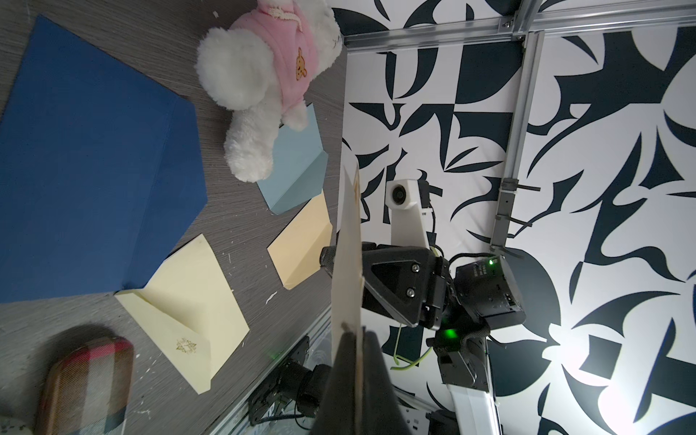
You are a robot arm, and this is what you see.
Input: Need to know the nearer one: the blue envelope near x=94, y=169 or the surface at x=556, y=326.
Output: the blue envelope near x=94, y=169
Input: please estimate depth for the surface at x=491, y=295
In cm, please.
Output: 25.9 centimetres
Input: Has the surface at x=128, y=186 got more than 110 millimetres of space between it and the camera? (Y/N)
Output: Y
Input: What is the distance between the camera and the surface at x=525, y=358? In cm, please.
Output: 64.6 centimetres
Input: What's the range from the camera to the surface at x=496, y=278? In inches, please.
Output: 10.1 inches
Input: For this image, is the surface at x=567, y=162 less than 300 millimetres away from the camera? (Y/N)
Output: N
